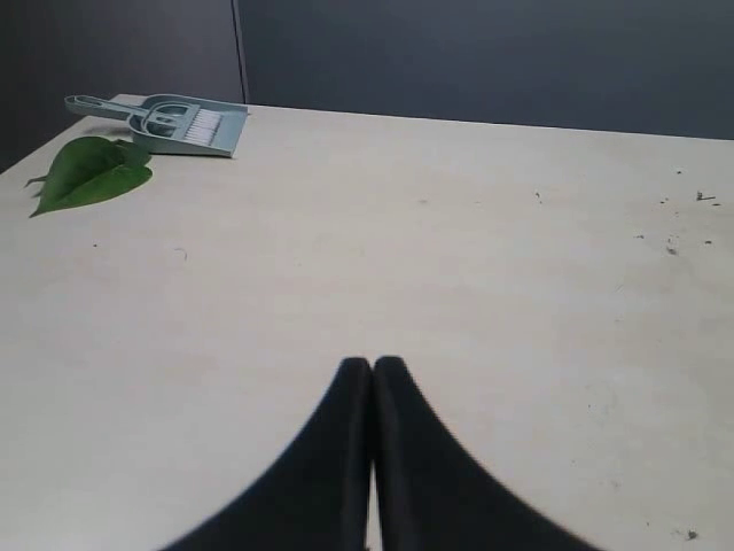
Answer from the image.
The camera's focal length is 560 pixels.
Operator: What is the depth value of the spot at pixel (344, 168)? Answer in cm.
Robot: Its depth is about 56.5 centimeters.
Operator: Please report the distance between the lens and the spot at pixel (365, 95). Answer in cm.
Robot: Looks like 92.2 centimeters.
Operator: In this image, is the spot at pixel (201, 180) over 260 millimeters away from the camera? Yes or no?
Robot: yes
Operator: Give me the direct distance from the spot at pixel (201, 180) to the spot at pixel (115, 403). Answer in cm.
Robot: They're about 26.3 centimeters apart.
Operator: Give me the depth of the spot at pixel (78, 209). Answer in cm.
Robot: It's about 48.8 centimeters away.
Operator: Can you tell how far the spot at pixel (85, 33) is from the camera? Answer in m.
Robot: Approximately 0.912 meters.
